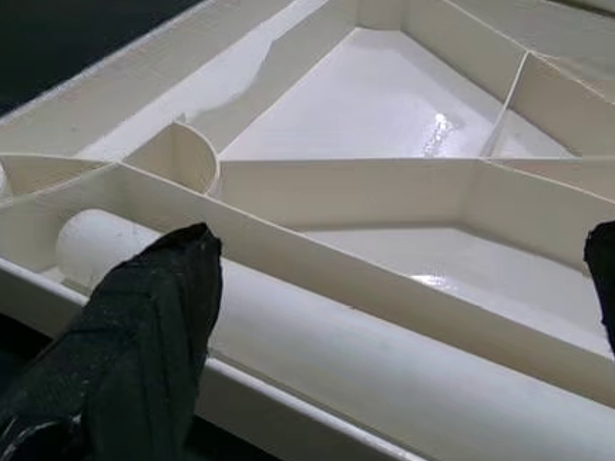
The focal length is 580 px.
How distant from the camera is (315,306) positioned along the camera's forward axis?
0.161 m

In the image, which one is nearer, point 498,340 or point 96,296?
point 96,296

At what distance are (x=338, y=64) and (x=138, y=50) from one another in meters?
0.100

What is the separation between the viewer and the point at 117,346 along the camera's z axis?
7.0 cm

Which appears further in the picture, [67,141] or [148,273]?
[67,141]

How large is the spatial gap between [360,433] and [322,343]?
0.026 metres

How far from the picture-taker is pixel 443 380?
0.146 metres

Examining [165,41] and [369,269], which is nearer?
[369,269]

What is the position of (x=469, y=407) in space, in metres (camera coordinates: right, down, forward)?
(0.039, 0.043, 0.141)

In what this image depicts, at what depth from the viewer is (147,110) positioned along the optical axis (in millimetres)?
263

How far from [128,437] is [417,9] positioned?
0.964 ft

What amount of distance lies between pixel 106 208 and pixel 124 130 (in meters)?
0.070

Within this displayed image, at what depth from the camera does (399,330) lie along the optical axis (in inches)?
6.17

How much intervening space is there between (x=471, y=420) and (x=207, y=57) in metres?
0.222

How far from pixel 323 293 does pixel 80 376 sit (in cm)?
11.5

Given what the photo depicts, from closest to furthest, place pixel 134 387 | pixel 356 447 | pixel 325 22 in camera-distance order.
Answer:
pixel 134 387 → pixel 356 447 → pixel 325 22

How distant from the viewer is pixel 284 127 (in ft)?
0.844

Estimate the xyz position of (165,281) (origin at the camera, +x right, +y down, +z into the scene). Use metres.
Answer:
(-0.020, 0.007, 0.083)

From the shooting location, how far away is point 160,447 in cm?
7.9

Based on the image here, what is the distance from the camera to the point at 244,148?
0.245 m

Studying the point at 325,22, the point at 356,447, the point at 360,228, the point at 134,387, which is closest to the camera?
the point at 134,387

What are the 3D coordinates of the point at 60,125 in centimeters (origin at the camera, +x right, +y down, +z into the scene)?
(-9.6, -4.1, 23.0)

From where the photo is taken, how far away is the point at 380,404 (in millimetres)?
142
